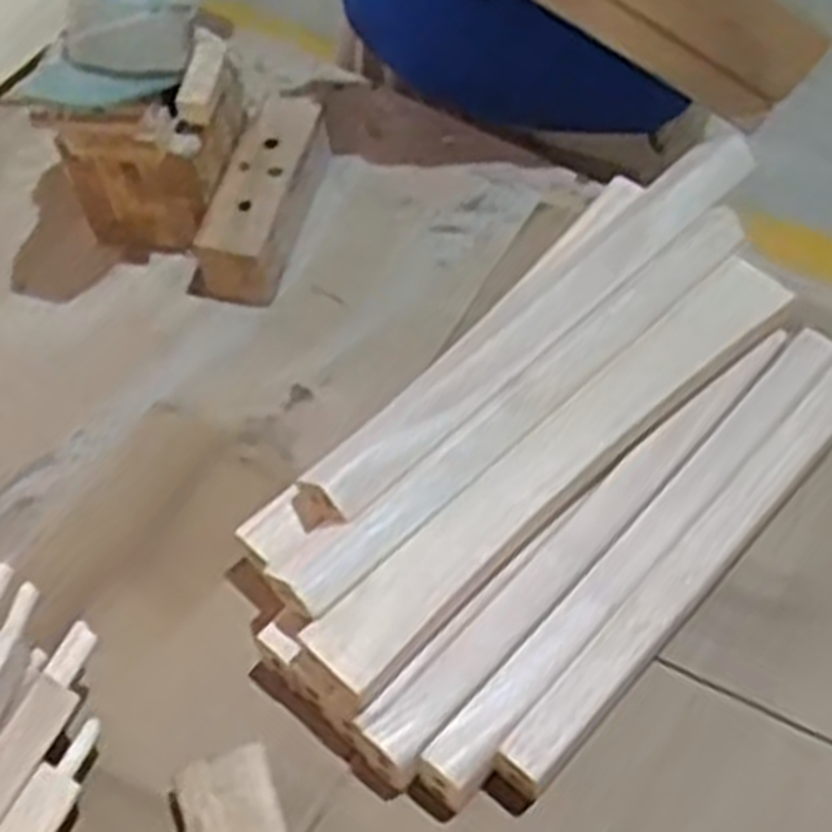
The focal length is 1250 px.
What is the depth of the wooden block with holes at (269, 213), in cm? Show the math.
Edges: (304, 97), (220, 300)
True span ≈ 16.1 cm
Apparent span = sqrt((304 - 220)^2 + (300 - 97)^2) = 220 px
Distance from the camera = focal length * true span / apparent span = 1250 * 16.1 / 220 = 91.5 cm
